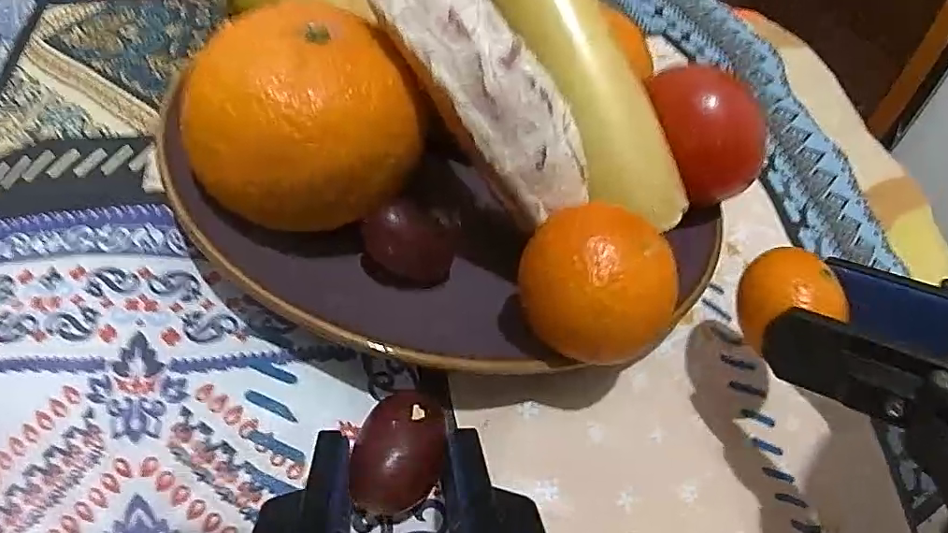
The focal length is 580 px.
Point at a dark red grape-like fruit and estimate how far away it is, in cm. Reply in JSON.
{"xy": [396, 467], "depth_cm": 11.7}
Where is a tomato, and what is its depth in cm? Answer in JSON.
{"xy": [710, 130], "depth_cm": 15.4}
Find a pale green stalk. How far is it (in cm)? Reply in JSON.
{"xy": [579, 64], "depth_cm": 14.8}
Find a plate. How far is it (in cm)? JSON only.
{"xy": [298, 275], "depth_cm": 14.2}
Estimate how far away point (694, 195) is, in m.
0.167
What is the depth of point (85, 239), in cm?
15.5
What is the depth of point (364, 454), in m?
0.119
